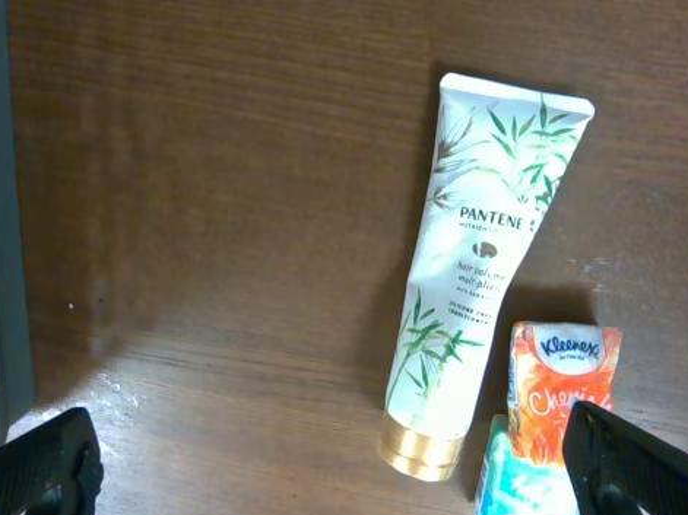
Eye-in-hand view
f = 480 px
Forward gap along the tool axis between gripper tips and the Pantene tube seen at (x=510, y=129)?
A. 79 mm B. 37 mm C. 169 mm D. 359 mm
-> C. 169 mm
How much do the fingers need to go left or right to get in line with the Pantene tube seen at (x=510, y=129)?
A. right 87 mm B. left 87 mm
-> A. right 87 mm
What up/down adjustment of the end effector, in its own frame, centers it on the Pantene tube seen at (x=510, y=129)?
A. down 29 mm B. up 29 mm
-> B. up 29 mm
